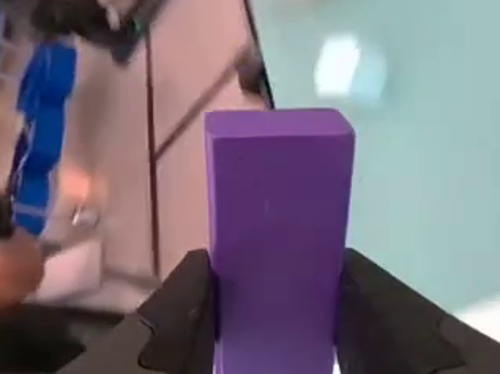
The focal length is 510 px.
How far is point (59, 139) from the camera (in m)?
3.668
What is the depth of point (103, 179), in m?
3.354
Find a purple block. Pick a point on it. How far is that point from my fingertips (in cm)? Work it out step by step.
Where the fingertips would meet: at (263, 270), depth ≈ 10.9 cm
Purple block: at (281, 150), depth ≈ 8.2 cm
Ahead = object depth - fingertip depth = 8.2 - 10.9 = -2.7 cm
Right of the fingertips ≈ 0.0 cm
Down from the fingertips ≈ -2.4 cm
Straight-line distance = √(ahead² + right² + down²) = √((-2.7)² + 0.0² + (-2.4)²) = 3.6 cm
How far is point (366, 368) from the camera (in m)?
0.075
